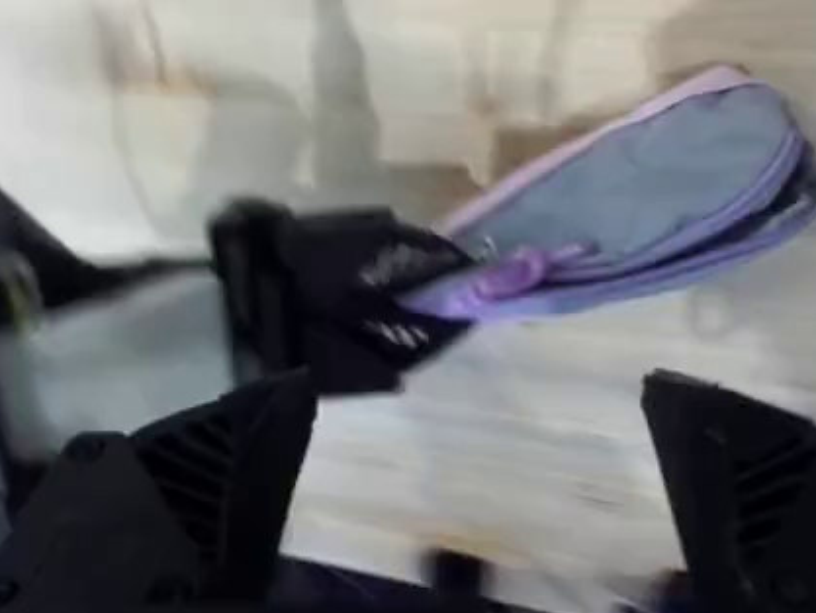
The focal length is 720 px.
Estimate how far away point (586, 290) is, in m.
0.32
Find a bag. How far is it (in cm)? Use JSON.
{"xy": [683, 188], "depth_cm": 30.6}
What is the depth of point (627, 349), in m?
0.43
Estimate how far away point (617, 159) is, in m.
0.33
